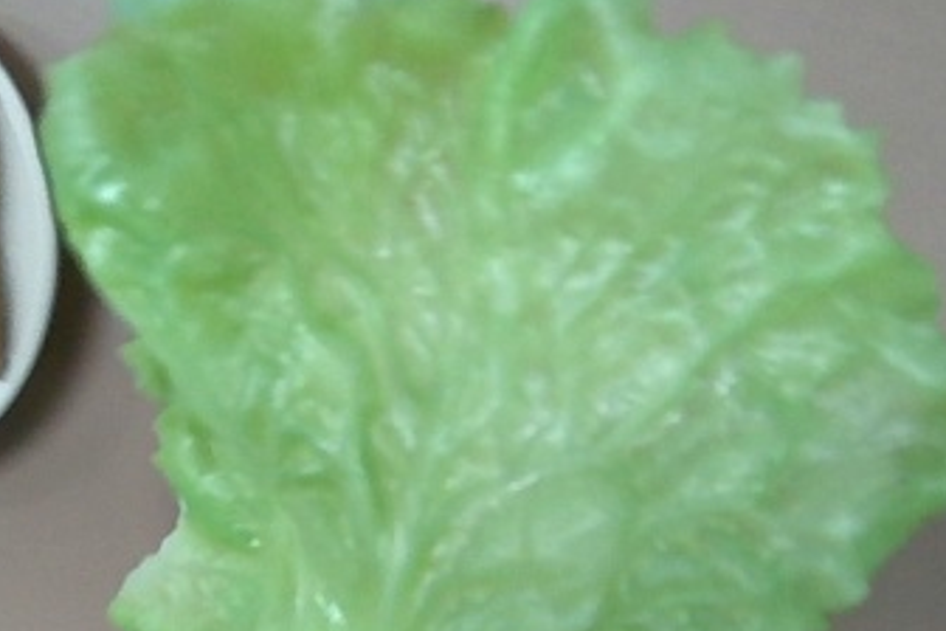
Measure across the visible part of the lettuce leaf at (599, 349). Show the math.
True span ≈ 10.1 cm
Edges: (157, 411), (937, 302)
Apparent span = √((937 − 157)² + (411 − 302)²) = 788 px
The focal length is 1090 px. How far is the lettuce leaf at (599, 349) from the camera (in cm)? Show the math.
Distance from the camera = focal length × true span / apparent span = 1090 × 10.1 / 788 = 14.0 cm
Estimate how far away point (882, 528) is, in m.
0.140
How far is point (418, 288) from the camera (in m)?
0.136
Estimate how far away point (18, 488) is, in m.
0.444
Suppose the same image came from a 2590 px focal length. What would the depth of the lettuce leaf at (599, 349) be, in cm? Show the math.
Distance from the camera = focal length × true span / apparent span = 2590 × 10.1 / 788 = 33.2 cm
